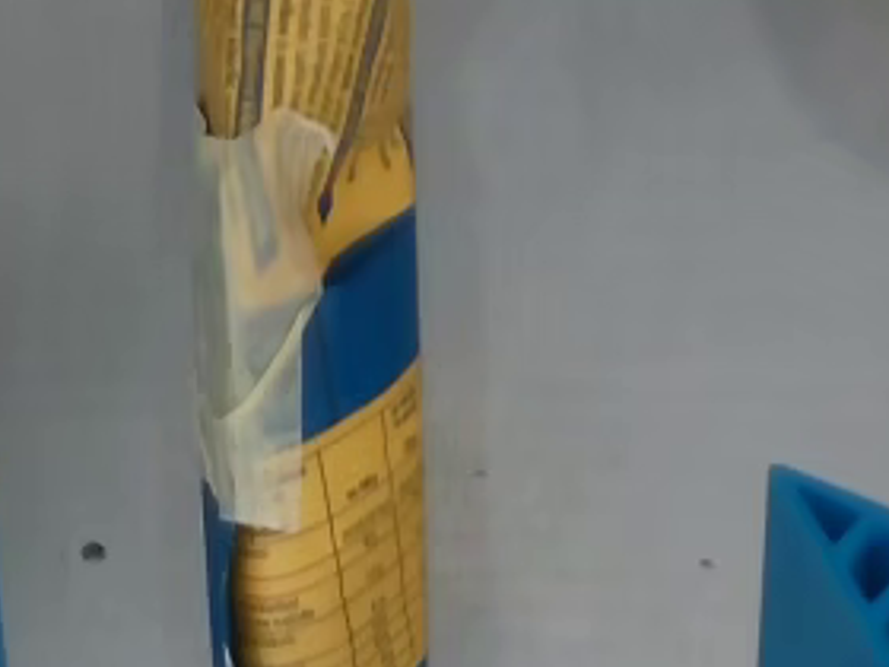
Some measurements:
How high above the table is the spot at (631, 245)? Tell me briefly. It's 0.0 in up.
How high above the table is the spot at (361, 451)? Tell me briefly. It's 1.0 in up.
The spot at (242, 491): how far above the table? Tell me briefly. It's 1.5 in up.
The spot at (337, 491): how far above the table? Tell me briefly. Its height is 1.2 in.
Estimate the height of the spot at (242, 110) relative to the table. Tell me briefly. Its height is 1.4 in.
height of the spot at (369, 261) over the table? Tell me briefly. Its height is 0.8 in.
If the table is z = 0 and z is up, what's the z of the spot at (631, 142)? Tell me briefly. It's 0.0 in up.
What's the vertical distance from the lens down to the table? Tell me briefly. The camera is at 10.9 in.
